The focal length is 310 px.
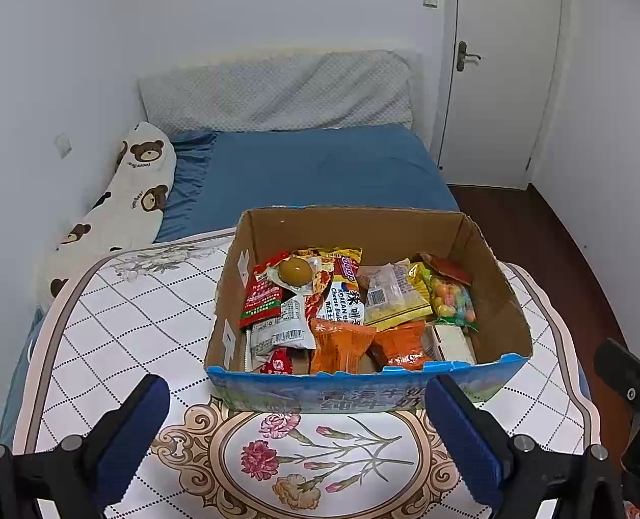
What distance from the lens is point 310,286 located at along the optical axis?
0.390m

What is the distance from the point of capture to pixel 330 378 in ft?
0.795

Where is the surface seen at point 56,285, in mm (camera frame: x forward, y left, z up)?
(735, 828, -63)

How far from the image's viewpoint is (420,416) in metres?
0.308

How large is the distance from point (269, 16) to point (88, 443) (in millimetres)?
1688

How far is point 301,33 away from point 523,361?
160.2 cm

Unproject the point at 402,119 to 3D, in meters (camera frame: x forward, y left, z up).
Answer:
(1.540, -0.451, 0.758)

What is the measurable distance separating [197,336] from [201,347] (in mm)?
17

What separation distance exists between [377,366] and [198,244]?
1.170 feet

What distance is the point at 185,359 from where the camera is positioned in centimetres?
33.7

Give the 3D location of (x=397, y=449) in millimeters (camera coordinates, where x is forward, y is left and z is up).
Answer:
(282, -86, -197)

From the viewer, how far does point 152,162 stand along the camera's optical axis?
50.28 inches

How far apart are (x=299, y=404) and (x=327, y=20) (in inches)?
63.00

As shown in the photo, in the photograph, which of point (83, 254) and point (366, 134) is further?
point (366, 134)

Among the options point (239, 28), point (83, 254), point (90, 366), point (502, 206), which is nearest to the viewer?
point (90, 366)

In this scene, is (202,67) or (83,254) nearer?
(83,254)

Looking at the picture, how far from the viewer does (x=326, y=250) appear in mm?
448

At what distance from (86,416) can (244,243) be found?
1.012 ft

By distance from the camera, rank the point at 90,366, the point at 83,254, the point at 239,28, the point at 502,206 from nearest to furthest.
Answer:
the point at 90,366, the point at 83,254, the point at 239,28, the point at 502,206

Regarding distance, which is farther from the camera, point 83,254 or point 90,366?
point 83,254

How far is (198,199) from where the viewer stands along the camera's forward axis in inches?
48.04

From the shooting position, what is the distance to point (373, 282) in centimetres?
39.2

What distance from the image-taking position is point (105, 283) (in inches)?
15.81
